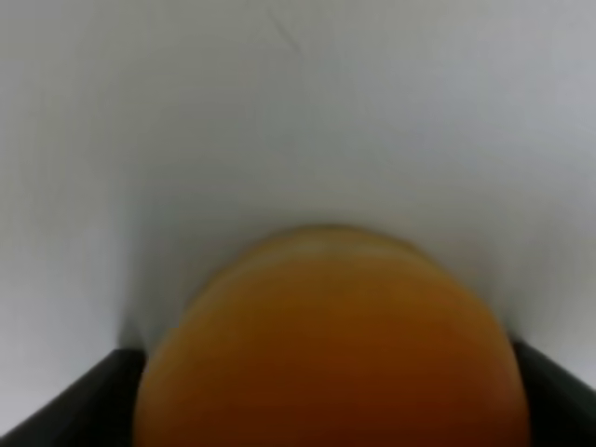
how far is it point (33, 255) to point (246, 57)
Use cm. Just about 6 cm.
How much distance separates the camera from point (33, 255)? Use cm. Close to 11 cm.
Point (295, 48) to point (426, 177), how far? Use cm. Roughly 3 cm.
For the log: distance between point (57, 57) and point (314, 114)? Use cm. It's about 4 cm.
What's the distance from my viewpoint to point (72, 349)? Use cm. Maybe 12 cm.
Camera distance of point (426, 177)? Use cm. It's 10 cm away.
